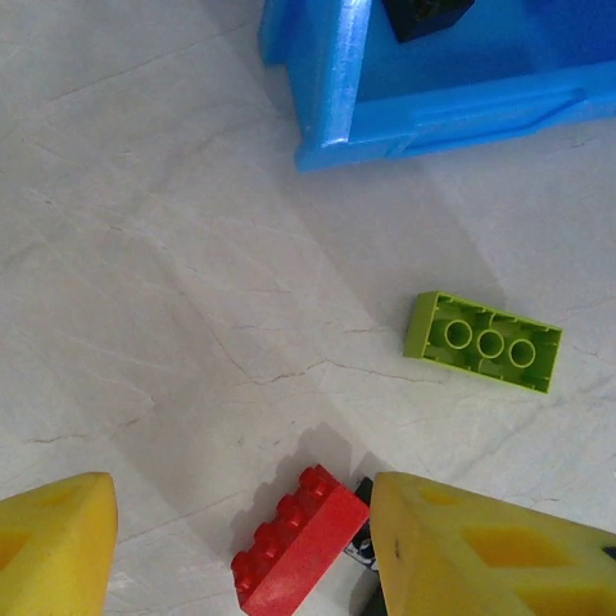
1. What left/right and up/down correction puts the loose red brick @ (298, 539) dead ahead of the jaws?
Right by 2.3 cm / down by 10.0 cm
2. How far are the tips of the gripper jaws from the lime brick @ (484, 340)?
About 18.4 cm
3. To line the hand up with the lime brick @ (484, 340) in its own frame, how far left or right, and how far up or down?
Right by 11.5 cm / down by 4.4 cm
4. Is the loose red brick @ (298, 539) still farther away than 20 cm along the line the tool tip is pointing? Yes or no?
No
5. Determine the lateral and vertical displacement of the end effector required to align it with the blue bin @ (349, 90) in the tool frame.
Right by 3.6 cm / up by 6.5 cm
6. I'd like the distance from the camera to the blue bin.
About 16.7 cm
